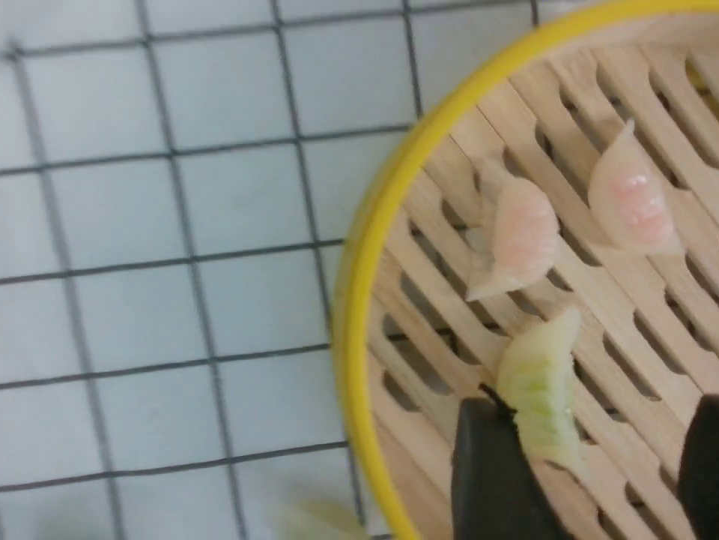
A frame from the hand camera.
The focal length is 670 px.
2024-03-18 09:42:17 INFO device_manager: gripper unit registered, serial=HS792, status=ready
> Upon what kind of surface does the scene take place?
A white surface with a dark grid
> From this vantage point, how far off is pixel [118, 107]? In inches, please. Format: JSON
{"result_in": 10.2}
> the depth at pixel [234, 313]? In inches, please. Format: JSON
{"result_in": 10.6}
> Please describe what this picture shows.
A dark gripper reaches over a round, slatted wooden tray with a yellow rim, which holds two pinkish dumplings and one greenish dumpling.
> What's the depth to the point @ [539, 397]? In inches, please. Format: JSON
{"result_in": 9.4}
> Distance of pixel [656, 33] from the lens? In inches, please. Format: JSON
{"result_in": 9.2}
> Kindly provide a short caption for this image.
Gripper reaching for dumplings in a steamer
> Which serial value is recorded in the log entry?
HS792
